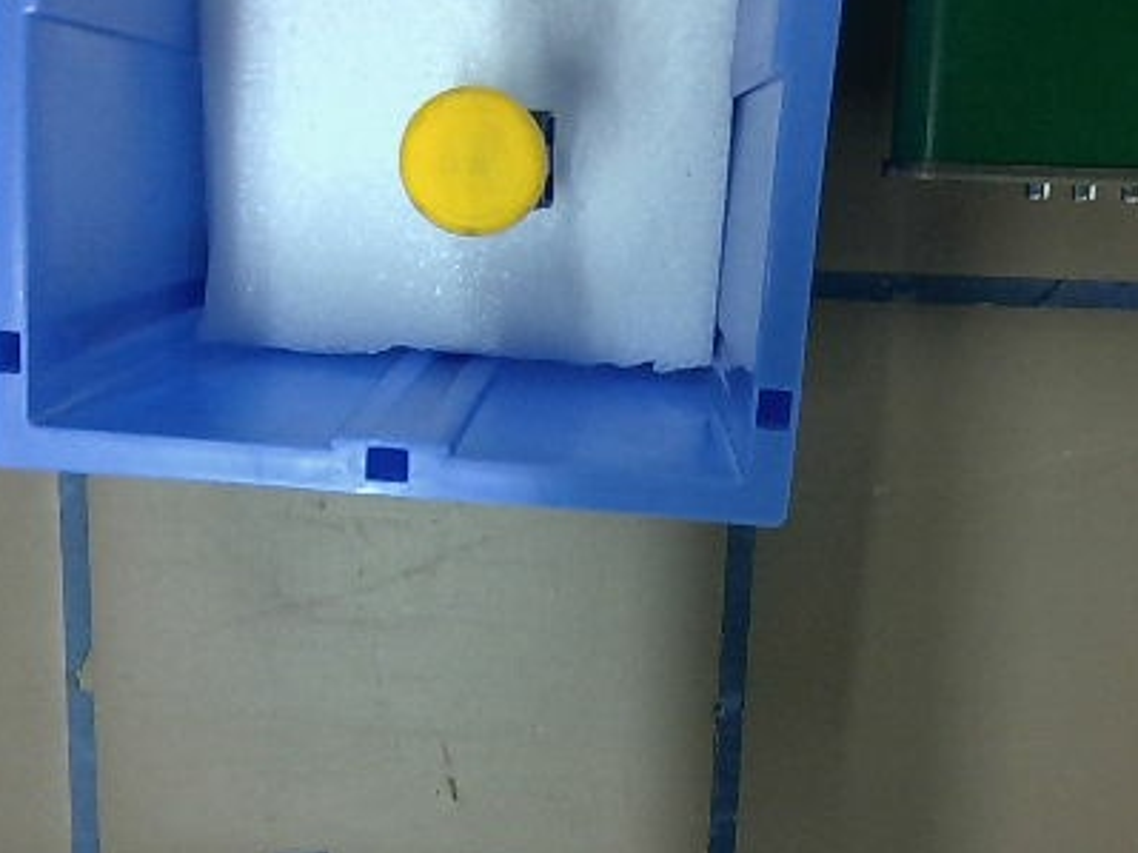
More than 7.4 centimetres wide: is that true of the yellow button near (477, 155)?
a) No
b) Yes
Answer: a)
